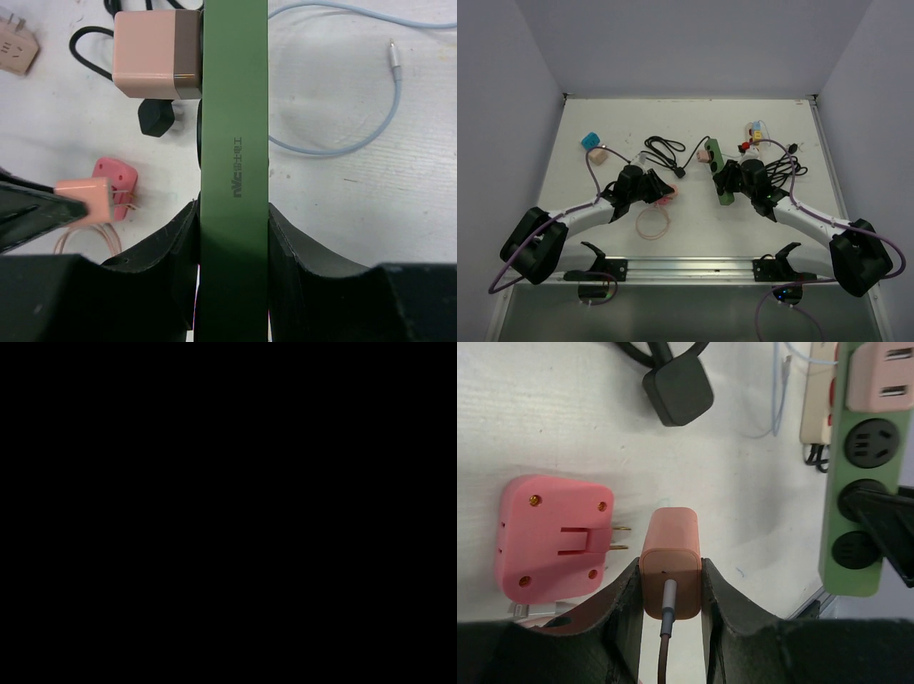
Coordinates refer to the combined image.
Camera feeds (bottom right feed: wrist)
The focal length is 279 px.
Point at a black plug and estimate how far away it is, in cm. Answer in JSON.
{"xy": [678, 390], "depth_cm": 16.4}
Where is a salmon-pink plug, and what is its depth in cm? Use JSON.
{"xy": [671, 555], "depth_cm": 11.8}
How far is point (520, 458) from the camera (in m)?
0.137
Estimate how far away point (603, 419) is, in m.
0.165
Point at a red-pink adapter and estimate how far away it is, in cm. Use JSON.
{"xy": [553, 538], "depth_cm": 13.9}
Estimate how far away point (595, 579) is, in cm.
16.3
